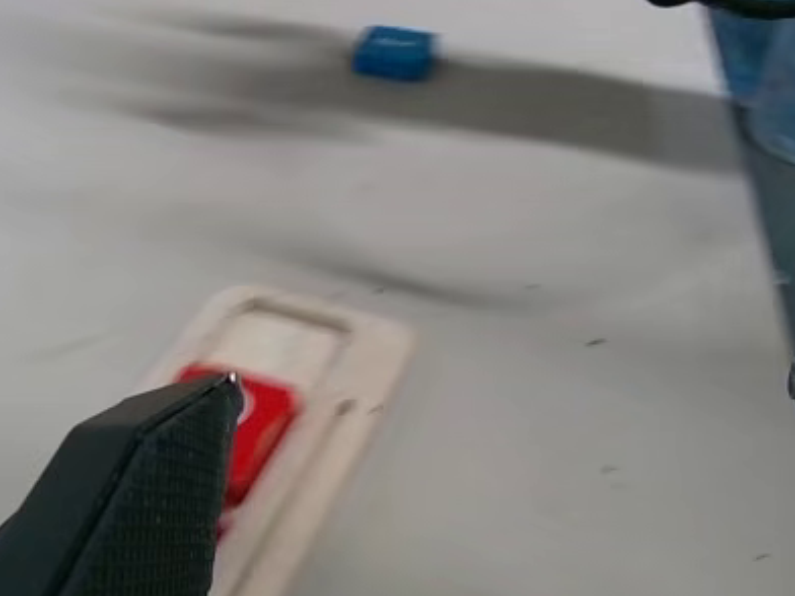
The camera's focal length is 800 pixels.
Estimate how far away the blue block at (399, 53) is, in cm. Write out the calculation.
Actual span ≈ 3.4 cm
Opposite edges: (354, 48), (437, 58)
Span in the image = √((437 - 354)² + (58 - 48)²) = 84 px
Distance = focal length · actual span / span in the image = 800 · 3.4 / 84 = 32.4 cm
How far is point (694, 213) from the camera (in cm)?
27.8
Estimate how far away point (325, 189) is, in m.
0.272
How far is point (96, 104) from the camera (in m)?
0.302
